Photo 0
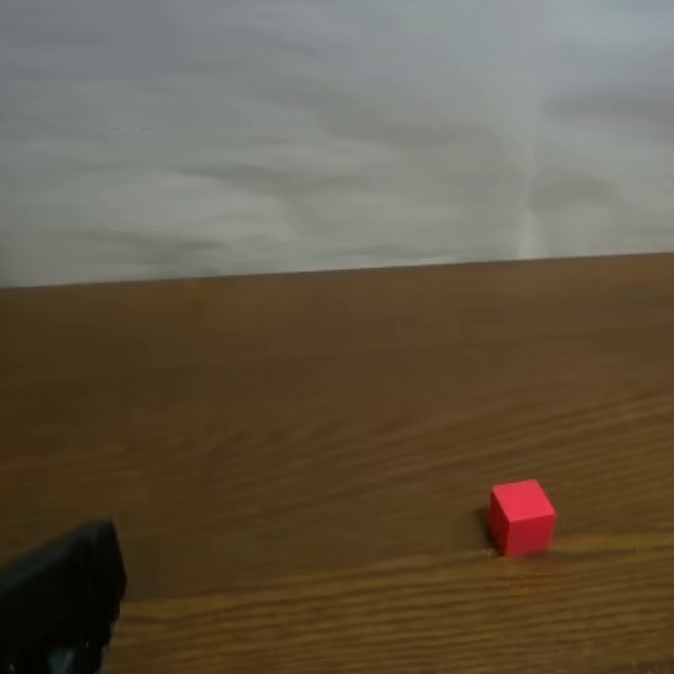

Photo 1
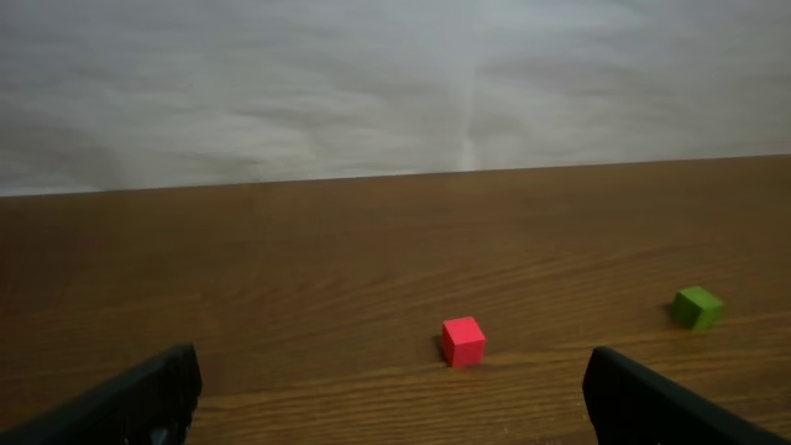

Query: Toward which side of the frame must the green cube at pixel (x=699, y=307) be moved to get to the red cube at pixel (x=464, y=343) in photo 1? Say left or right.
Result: left
